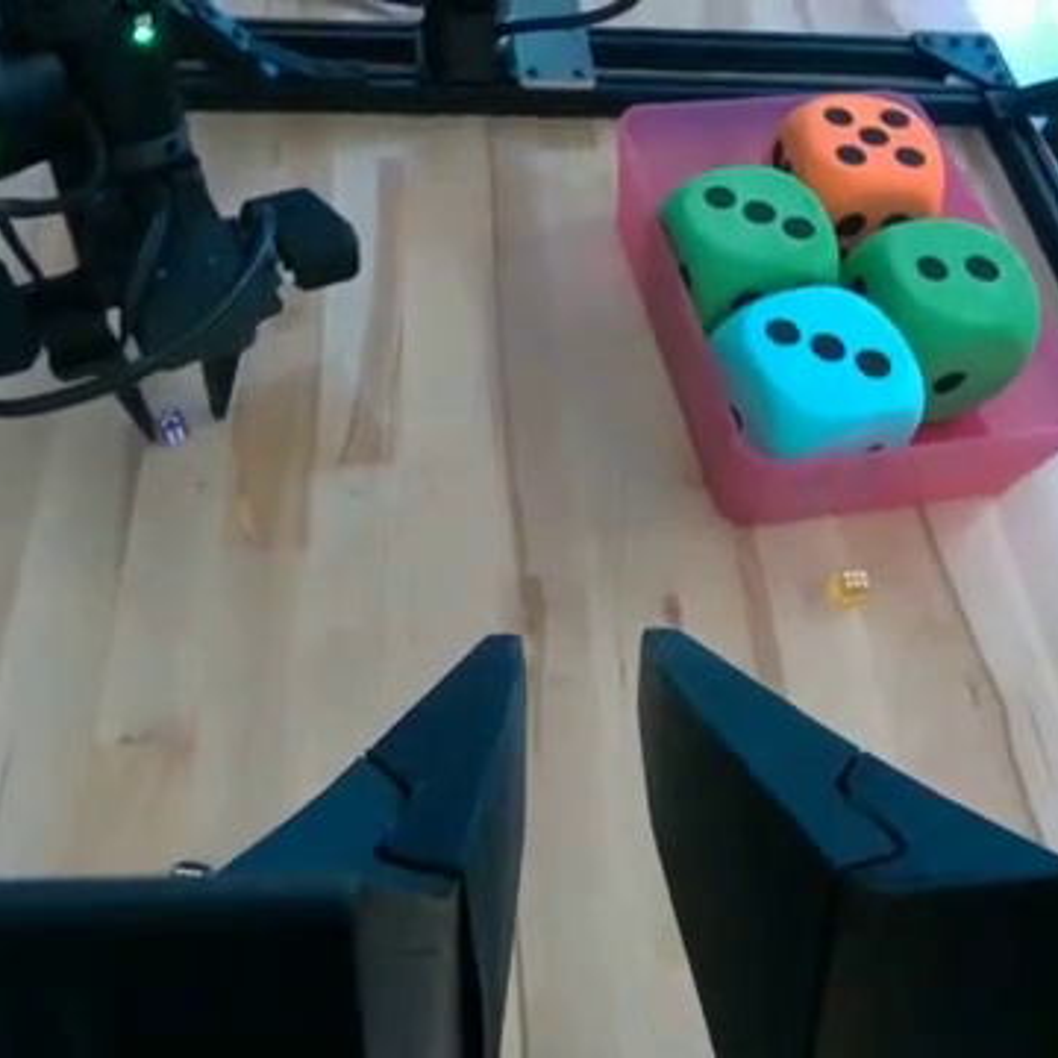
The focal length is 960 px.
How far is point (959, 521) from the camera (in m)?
0.496
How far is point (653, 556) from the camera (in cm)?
47.2
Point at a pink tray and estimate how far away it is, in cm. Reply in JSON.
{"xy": [980, 451], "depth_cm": 44.9}
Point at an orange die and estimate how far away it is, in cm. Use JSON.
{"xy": [856, 145], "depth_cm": 51.4}
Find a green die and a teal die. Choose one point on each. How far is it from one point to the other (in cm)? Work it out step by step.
Green die: pixel (936, 268), depth ≈ 47.6 cm
Teal die: pixel (824, 380), depth ≈ 42.9 cm
Difference in the image plane ≈ 9.5 cm
Depth difference = 47.6 - 42.9 = 4.7 cm
Straight-line distance = √(difference in the image plane² + depth difference²) = √(9.5² + 4.7²) = 10.6 cm
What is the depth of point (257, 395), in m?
0.507
